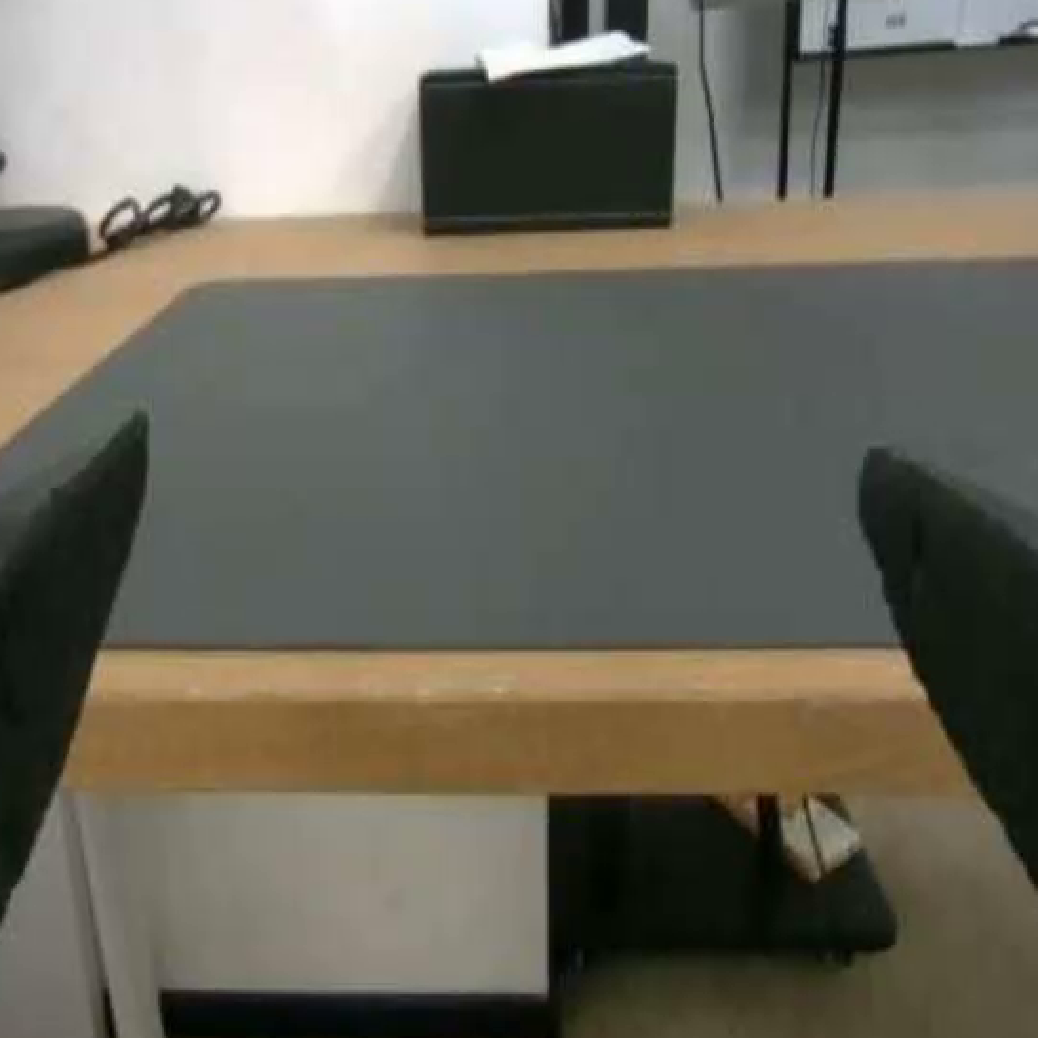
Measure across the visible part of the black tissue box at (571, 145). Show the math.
Physical size: about 20.3 cm
Endpoints: (422, 151), (675, 142)
Size in pixels = sqrt((675 - 422)^2 + (151 - 142)^2) = 253 px
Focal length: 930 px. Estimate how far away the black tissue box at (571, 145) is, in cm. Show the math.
Depth = focal length * physical size / size in pixels = 930 * 20.3 / 253 = 74.6 cm
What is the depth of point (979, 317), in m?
0.506
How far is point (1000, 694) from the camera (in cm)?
10.0
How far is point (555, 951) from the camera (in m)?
1.151
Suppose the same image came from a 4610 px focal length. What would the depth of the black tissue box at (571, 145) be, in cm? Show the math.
Depth = focal length * physical size / size in pixels = 4610 * 20.3 / 253 = 369.9 cm
